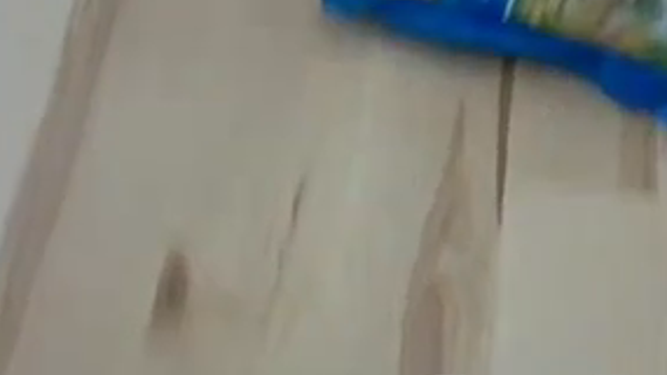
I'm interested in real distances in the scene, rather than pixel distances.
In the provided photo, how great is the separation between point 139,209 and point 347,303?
6.2cm

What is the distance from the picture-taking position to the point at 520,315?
7.47 inches

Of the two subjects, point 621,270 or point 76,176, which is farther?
point 76,176

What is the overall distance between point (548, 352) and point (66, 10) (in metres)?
0.17

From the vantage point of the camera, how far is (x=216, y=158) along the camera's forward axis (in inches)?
8.69

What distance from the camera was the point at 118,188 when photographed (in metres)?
0.22

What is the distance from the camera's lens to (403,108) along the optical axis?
223 mm

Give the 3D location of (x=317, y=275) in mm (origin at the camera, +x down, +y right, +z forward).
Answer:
(23, -4, 201)

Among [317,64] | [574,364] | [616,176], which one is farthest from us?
[317,64]

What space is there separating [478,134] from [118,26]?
0.369 feet

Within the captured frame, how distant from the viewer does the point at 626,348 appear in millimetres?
182

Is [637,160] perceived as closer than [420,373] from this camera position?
No

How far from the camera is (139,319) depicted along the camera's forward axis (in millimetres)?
200

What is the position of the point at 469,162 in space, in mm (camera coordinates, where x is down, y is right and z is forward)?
(-7, 38, 212)

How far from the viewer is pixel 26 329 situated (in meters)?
0.20

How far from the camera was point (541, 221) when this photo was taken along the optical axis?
0.20 m

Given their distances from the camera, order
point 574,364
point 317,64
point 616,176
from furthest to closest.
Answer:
1. point 317,64
2. point 616,176
3. point 574,364

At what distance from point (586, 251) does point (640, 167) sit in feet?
0.10

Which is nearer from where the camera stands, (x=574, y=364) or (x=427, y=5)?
(x=574, y=364)

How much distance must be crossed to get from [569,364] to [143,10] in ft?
0.54

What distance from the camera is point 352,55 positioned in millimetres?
233

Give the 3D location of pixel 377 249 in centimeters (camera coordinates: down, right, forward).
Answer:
(1.7, 1.2, 20.3)

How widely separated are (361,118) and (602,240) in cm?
7.6
